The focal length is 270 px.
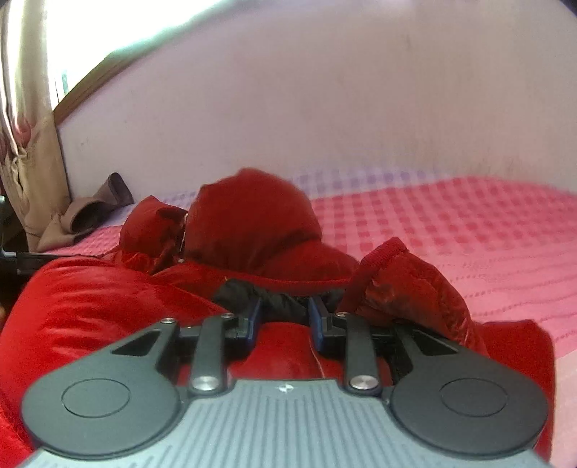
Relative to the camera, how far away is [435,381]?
5.2 cm

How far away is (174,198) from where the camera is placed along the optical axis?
1.667 ft

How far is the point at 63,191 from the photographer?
63.9 cm

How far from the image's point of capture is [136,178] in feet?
1.743

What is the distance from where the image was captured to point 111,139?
0.497 m

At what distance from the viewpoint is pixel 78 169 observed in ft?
1.965

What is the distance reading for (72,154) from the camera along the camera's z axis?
0.575 metres

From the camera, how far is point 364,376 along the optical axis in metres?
0.059
